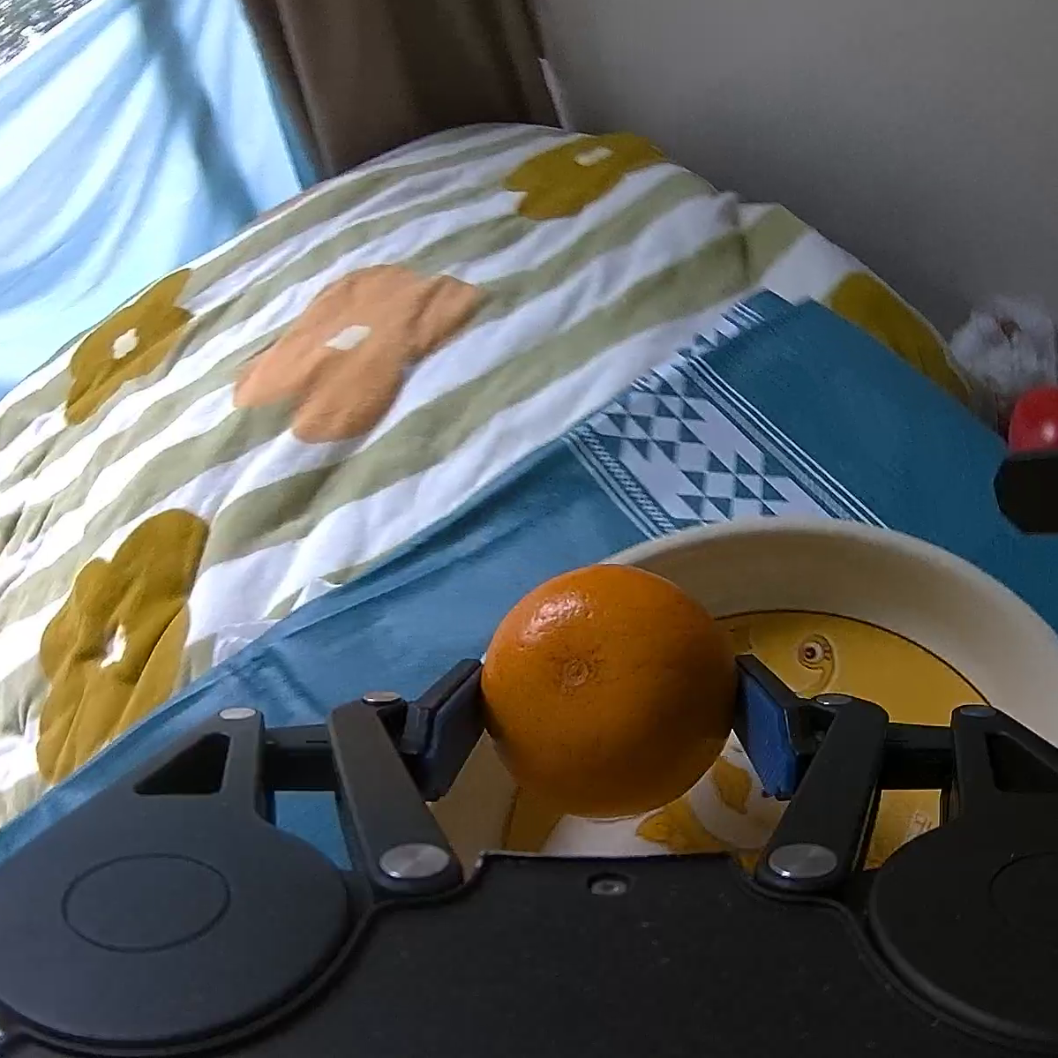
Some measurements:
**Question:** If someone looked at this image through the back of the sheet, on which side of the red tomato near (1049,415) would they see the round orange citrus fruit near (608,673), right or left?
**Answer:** right

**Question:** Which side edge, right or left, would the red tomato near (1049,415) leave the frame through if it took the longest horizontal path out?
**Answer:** left

